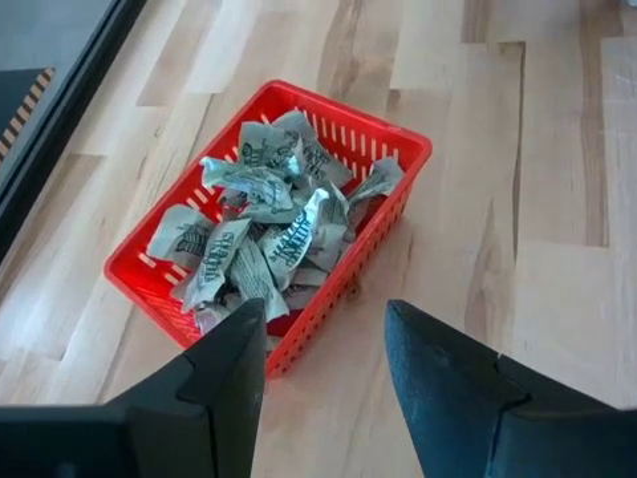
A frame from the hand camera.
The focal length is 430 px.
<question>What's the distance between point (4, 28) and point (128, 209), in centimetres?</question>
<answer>264.6 cm</answer>
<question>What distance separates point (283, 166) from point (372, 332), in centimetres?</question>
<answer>10.9 cm</answer>
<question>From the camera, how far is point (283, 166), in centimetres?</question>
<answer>25.7 cm</answer>
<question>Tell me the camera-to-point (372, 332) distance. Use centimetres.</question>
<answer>23.6 cm</answer>
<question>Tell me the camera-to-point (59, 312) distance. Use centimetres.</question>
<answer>28.3 cm</answer>
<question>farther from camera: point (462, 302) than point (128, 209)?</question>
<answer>No</answer>
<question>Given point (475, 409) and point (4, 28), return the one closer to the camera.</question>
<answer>Point (475, 409)</answer>
